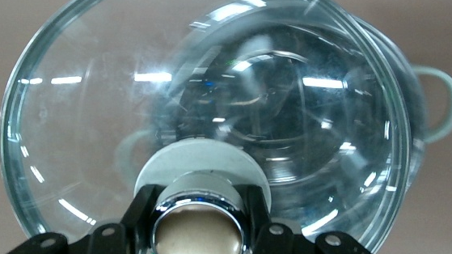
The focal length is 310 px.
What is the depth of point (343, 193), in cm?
21.1
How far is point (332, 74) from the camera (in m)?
0.208
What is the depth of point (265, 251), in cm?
9.7
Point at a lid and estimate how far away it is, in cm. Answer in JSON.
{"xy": [226, 50], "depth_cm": 21.8}
